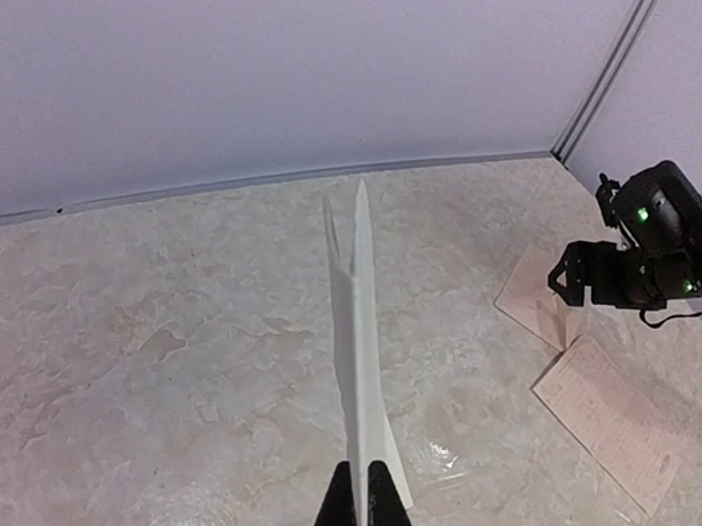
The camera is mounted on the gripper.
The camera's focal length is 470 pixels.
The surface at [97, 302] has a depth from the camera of 40.6 cm.
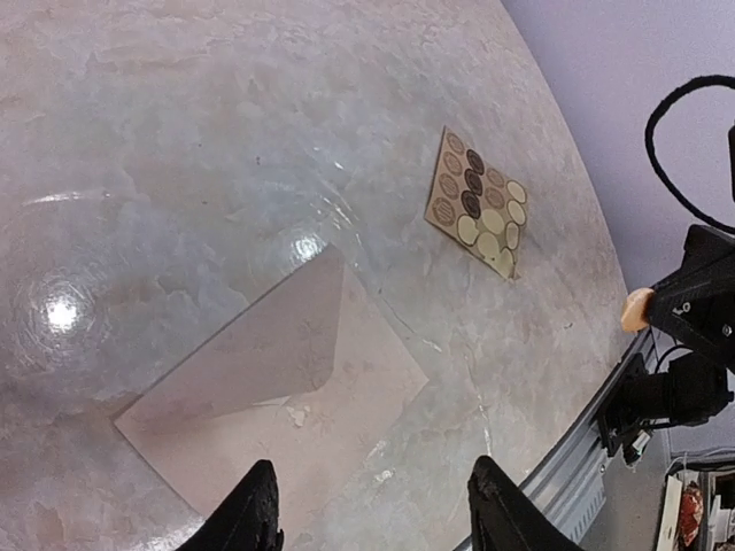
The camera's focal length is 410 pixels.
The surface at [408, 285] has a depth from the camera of 28.1 cm.
